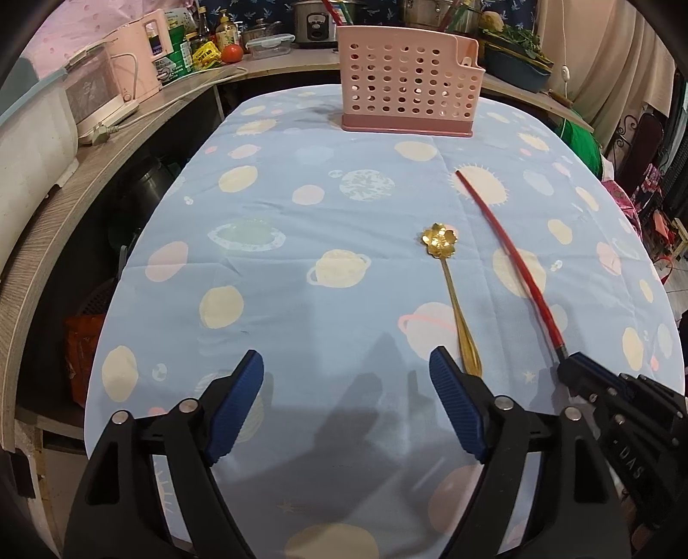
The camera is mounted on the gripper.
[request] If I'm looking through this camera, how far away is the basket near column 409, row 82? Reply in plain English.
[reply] 24.3 centimetres or so.
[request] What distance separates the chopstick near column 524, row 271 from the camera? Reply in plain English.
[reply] It's roughly 17.9 centimetres from the lens.
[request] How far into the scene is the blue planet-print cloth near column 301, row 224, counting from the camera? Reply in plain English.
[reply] The depth is 21.1 centimetres.
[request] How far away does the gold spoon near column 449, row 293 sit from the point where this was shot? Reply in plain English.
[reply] About 17.3 centimetres from the camera.
